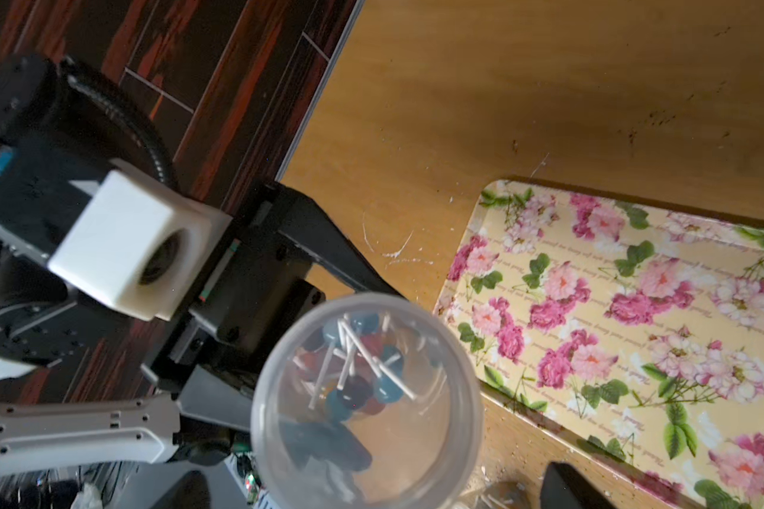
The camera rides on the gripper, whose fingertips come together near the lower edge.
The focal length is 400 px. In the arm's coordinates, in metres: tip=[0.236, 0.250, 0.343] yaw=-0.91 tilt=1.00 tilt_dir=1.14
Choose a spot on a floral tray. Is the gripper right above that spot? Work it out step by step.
Floral tray: at (643, 324)
Spot straight below the gripper: (591, 452)
Error right in the picture: about 0.056 m
Error up in the picture: about 0.095 m
Picture right, in the arm's axes = (cos(yaw), sin(yaw)) = (cos(-0.91), sin(-0.91)) = (0.614, -0.790)
Picture up, in the arm's axes = (-sin(yaw), cos(yaw)) = (0.790, 0.614)
Move = error right * picture right + error up * picture up = 0.056 * (0.614, -0.790) + 0.095 * (0.790, 0.614) = (0.109, 0.014) m
New position = tip + move = (0.236, 0.250) + (0.109, 0.014) = (0.345, 0.264) m
Distance to move = sqrt(0.109^2 + 0.014^2) = 0.110 m
Lined up (within 0.02 m)? 0.110 >= 0.02, so no
